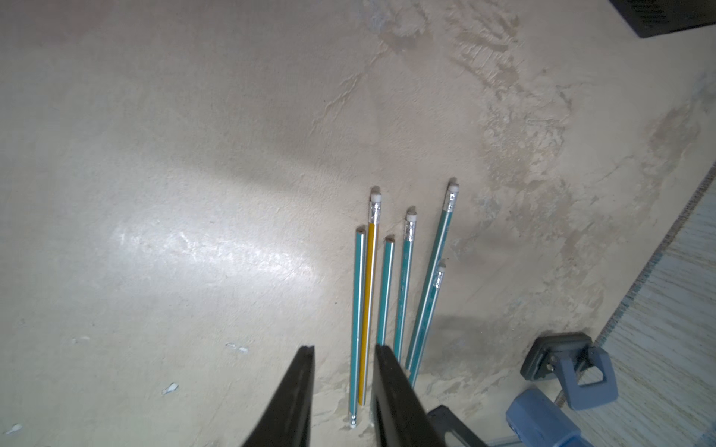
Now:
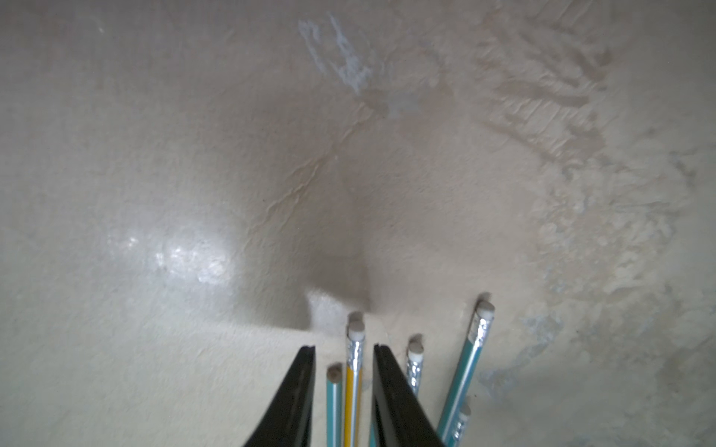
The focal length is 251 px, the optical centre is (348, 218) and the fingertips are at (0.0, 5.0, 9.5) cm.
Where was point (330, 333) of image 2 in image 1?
[359, 201]
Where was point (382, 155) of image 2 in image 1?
[393, 75]
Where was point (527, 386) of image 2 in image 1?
[481, 253]
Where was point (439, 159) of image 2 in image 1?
[425, 80]
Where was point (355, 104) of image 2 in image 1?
[378, 41]
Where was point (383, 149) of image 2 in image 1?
[394, 71]
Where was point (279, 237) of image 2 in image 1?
[332, 127]
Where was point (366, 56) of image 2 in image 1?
[385, 11]
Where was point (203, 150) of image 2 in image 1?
[291, 64]
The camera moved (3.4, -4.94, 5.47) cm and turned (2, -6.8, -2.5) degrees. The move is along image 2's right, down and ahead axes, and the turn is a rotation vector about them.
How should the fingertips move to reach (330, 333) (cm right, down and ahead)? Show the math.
In image 1: (359, 201)
Lens distortion: small
Without the rotation = (359, 201) rotated by (-2, 6.8, 2.5) degrees = (390, 211)
Shift in y = 211 - 333 = -122 px
Pixels from centre = 211 - 218 = -7 px
Depth = (focal length · move down - pixels from centre · move ahead) / shift = (251 · (-4.94) - (-7) · 5.47) / (-122) = (-1239.94 - (-38.29)) / (-122) = -1201.65 / (-122) = 9.8 cm
Right of the camera ≈ -0.7 cm
Down from the camera ≈ 4.3 cm
From the fingertips = (right, down, depth) - fingertips = (-0.7, 4.3, 9.8) - (0.0, 5.0, 9.5) = (-0.7, -0.7, 0.3) cm
Between the fingers? maybe
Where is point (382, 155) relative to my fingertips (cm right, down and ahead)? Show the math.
In image 1: (393, 75)
Lens distortion: small, but non-square pixels can throw off triangulation
Depth ≈ 8.6 cm
Right of the camera ≈ 1.2 cm
Down from the camera ≈ -2.0 cm
From the fingertips = (right, down, depth) - fingertips = (1.2, -2.0, 8.6) - (0.0, 5.0, 9.5) = (1.2, -7.0, -0.9) cm
Between the fingers? no
